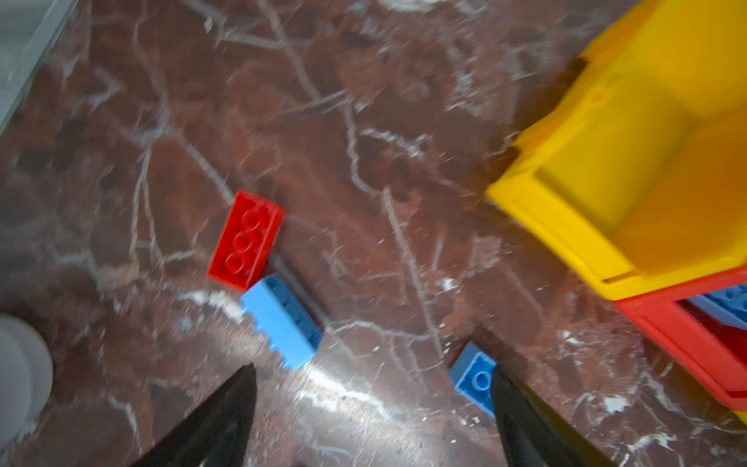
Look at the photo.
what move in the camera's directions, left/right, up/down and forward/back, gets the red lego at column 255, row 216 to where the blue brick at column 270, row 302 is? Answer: 1.6 centimeters to the right; 5.8 centimeters down; 1.1 centimeters back.
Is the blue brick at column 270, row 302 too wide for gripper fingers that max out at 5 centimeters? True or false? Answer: False.
